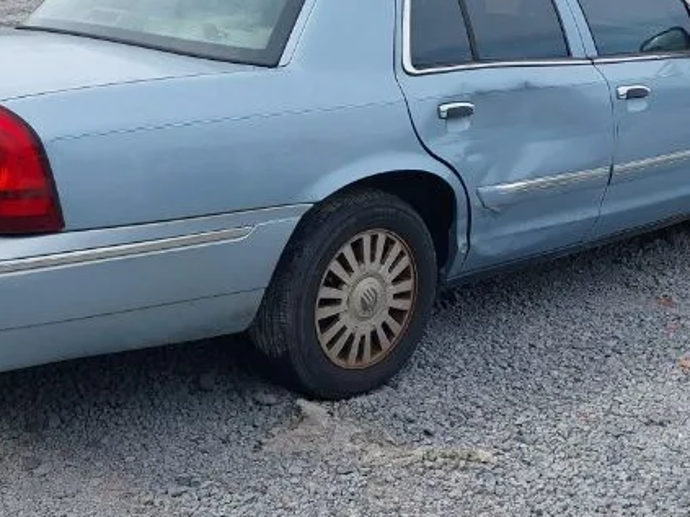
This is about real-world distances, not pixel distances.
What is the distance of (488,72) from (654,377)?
1.21m

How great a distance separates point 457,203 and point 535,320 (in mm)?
877

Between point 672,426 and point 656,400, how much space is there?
21 cm

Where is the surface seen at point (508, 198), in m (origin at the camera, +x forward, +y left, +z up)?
(4.38, -0.57, 0.21)

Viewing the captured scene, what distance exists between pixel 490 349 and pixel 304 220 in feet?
3.65

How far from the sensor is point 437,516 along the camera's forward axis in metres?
3.36

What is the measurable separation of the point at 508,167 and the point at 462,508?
140 centimetres

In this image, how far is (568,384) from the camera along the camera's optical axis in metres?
4.29

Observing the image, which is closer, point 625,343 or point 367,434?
point 367,434

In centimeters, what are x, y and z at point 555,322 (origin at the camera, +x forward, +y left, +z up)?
(488, -82, -25)

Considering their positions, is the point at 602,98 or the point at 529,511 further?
the point at 602,98

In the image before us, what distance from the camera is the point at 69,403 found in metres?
3.93

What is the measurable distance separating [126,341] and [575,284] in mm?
2484

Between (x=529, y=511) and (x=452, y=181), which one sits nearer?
(x=529, y=511)

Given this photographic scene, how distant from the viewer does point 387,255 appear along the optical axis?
4.03m

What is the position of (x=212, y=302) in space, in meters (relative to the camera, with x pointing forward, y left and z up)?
(3.59, 0.39, -0.13)

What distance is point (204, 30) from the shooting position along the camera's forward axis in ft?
13.2

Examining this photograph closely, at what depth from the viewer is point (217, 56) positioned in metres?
3.84

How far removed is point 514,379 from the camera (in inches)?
170

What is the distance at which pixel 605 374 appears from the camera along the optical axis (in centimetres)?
439

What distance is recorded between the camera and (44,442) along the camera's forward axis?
368cm
